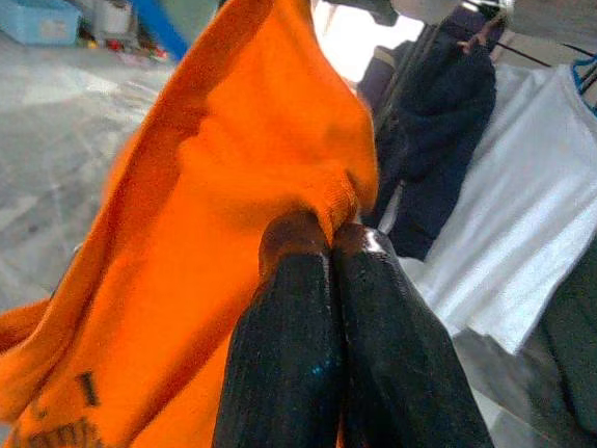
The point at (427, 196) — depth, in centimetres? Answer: 82.5
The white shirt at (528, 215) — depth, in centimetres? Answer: 70.9
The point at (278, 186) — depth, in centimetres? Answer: 10.3
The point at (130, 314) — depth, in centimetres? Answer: 14.3
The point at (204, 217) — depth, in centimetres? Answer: 12.7
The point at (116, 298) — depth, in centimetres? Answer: 14.5
